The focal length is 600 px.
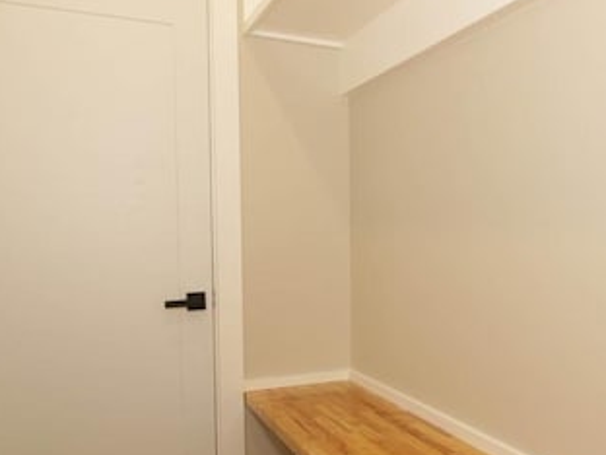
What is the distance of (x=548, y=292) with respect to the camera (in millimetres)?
1477

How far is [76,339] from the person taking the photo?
7.83ft

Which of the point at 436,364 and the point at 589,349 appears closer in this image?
the point at 589,349

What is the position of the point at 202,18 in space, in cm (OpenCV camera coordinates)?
(-37, -81, 254)

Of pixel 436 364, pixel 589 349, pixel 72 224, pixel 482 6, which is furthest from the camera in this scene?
pixel 72 224

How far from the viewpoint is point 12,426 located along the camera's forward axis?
7.66ft

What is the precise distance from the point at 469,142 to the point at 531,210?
36cm

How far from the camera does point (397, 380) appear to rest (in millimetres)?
2280

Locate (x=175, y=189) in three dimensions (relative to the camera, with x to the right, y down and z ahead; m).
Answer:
(-0.47, -0.14, 2.48)

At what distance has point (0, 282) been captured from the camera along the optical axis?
233 centimetres

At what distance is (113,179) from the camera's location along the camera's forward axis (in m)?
2.42

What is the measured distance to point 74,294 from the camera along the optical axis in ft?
7.82

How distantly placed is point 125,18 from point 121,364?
129 cm

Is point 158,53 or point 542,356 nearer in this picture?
point 542,356

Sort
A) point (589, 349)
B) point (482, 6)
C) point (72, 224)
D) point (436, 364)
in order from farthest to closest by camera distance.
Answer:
1. point (72, 224)
2. point (436, 364)
3. point (482, 6)
4. point (589, 349)

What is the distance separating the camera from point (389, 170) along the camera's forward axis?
2.33 metres

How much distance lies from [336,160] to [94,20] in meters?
1.03

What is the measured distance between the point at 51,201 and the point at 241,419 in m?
1.09

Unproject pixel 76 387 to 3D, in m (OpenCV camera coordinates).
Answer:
(-0.82, 0.60, 2.39)

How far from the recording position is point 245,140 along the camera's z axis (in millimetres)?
2566

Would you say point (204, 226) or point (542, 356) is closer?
point (542, 356)

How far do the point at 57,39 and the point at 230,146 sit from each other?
68 centimetres

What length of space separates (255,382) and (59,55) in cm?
142
